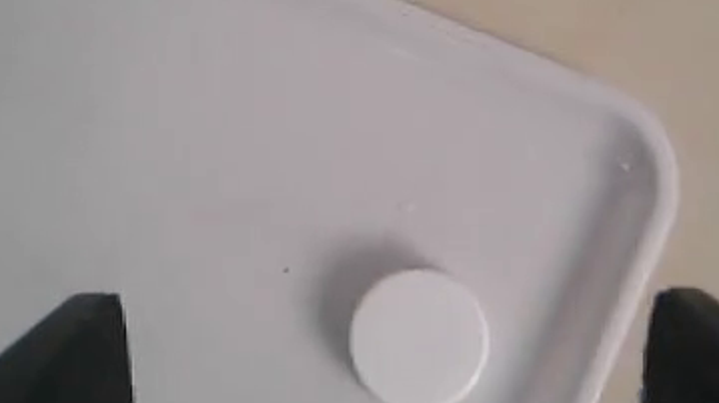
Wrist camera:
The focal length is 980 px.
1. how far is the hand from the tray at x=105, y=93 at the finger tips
Approximately 22 centimetres.
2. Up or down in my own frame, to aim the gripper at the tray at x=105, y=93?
Down.
